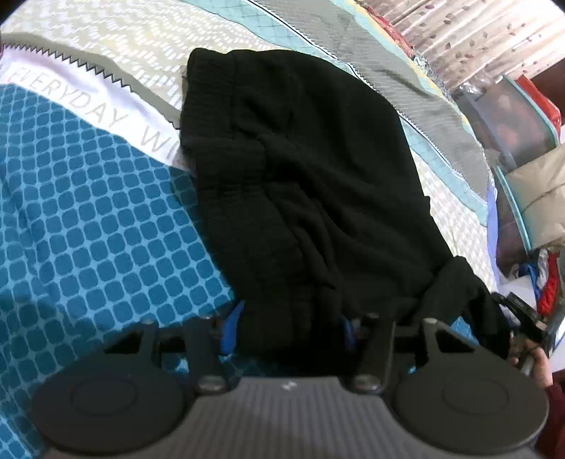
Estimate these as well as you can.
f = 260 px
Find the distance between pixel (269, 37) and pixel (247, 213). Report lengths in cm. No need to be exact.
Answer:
35 centimetres or so.
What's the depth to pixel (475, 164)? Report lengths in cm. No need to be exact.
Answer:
Somewhere near 63 centimetres.
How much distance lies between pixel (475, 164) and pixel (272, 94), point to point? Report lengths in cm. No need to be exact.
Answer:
74 centimetres
